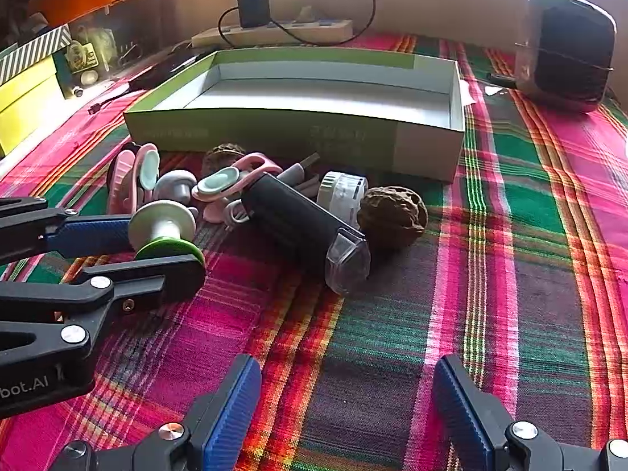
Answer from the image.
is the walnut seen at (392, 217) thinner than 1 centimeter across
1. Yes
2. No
2.

